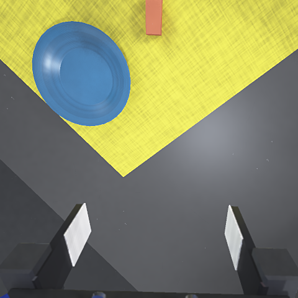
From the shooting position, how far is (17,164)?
43.7 centimetres

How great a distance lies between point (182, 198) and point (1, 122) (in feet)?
1.242

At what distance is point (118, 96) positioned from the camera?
332 millimetres

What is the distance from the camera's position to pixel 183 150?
1.220ft

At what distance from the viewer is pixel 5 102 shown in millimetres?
381

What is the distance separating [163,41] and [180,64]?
0.041 metres

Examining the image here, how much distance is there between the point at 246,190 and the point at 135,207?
238 millimetres

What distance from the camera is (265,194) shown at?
38.8 cm

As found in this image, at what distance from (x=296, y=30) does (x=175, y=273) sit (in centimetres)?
58.1

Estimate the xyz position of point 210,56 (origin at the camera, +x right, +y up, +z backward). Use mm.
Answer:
(94, 142, -298)

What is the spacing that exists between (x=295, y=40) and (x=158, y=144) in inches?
10.43

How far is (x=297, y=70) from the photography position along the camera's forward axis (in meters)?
0.289

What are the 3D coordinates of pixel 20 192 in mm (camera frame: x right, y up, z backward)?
(-935, -322, -1567)

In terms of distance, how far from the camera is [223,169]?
1.237 feet

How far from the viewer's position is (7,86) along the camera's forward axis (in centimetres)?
36.8

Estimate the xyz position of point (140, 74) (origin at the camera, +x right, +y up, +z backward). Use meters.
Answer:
(-0.012, 0.119, -0.325)

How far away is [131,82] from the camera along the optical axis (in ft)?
1.091
